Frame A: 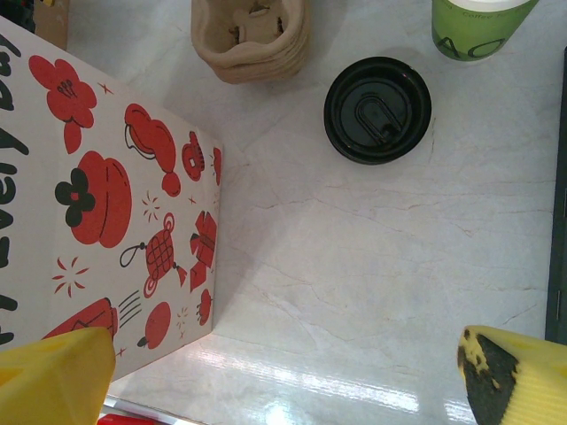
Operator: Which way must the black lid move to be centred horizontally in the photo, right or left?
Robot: Left
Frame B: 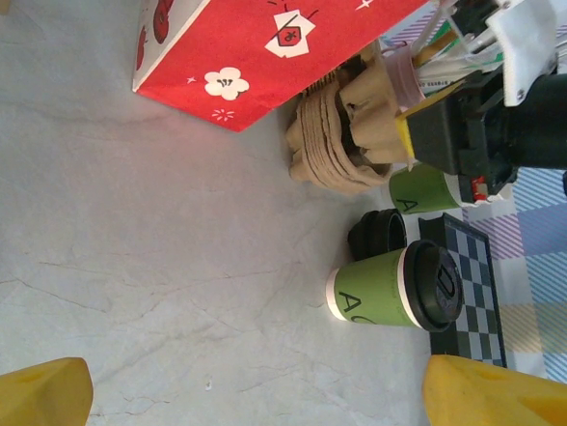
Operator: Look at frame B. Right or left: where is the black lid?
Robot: Right
